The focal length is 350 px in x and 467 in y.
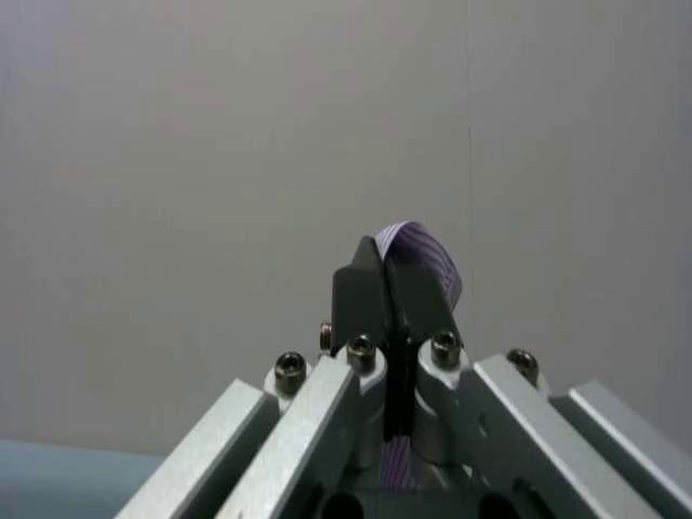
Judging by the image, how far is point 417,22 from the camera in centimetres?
66.4

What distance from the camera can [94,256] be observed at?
0.66 m

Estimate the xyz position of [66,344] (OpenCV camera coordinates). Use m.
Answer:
(-0.518, 0.116, 0.649)

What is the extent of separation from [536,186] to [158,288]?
712 millimetres

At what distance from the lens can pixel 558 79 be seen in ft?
2.14

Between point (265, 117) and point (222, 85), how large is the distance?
0.340ft

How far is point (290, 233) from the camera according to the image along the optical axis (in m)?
0.64

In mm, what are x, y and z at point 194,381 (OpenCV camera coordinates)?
(-261, 158, 612)

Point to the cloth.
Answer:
[420, 260]

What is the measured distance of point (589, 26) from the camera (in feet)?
2.15

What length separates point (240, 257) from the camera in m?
0.64

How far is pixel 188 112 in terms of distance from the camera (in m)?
0.68

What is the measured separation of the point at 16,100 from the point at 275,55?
0.54m

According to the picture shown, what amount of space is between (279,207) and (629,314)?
2.066 feet

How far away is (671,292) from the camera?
588mm
